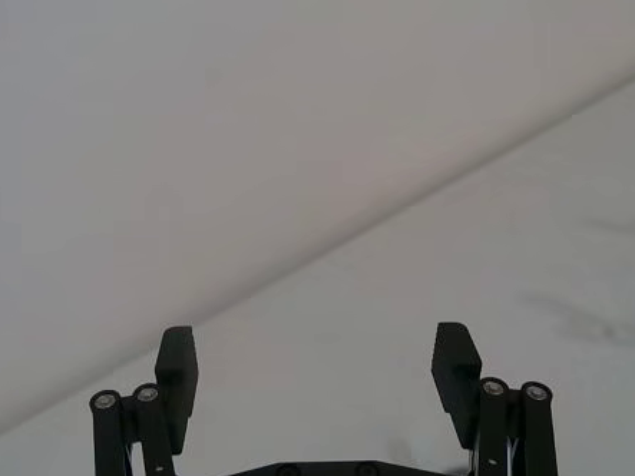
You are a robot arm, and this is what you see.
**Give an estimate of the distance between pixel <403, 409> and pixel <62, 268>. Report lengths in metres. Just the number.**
0.223

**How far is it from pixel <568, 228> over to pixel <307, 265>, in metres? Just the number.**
0.186

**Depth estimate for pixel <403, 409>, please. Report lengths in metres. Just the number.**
0.305

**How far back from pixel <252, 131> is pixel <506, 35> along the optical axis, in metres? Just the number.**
0.096

